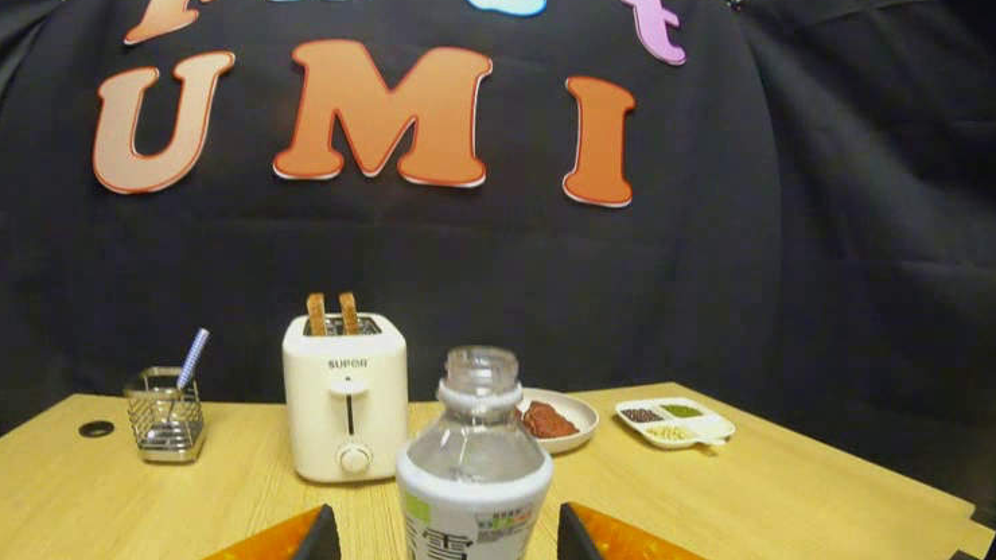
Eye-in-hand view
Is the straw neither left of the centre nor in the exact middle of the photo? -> no
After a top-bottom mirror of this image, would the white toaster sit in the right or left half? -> left
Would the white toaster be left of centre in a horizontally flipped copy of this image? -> no
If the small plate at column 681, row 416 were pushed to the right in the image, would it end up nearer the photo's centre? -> no
